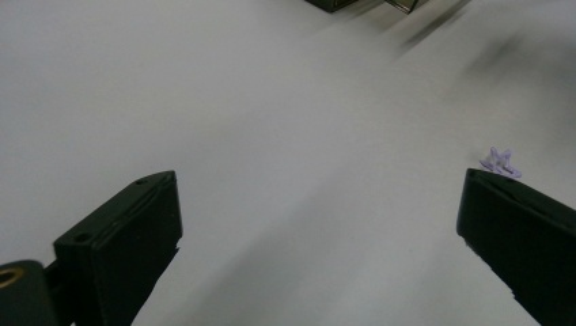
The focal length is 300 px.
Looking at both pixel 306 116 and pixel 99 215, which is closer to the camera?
pixel 99 215

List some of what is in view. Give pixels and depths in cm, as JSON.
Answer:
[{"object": "star", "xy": [500, 163], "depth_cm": 20.0}]

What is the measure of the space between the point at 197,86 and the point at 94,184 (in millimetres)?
97

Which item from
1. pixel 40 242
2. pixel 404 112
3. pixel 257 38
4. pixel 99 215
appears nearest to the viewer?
pixel 99 215

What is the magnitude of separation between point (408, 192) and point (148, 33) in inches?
9.59

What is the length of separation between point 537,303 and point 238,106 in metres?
0.183

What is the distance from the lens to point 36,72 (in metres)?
0.209

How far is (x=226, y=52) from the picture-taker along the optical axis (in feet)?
0.808

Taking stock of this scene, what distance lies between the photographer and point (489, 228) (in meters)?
0.077

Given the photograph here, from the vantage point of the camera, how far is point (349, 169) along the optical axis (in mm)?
184

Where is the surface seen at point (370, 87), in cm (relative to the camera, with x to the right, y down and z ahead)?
(6.6, -6.1, 23.7)

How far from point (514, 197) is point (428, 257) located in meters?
0.094

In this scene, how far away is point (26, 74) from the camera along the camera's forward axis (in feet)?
0.682

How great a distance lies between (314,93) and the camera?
225 mm

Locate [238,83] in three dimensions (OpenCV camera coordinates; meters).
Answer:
(-0.038, -0.061, 0.224)

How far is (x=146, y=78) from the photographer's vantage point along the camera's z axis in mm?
217

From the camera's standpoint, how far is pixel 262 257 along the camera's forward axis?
145 millimetres

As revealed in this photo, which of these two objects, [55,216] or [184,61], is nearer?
[55,216]
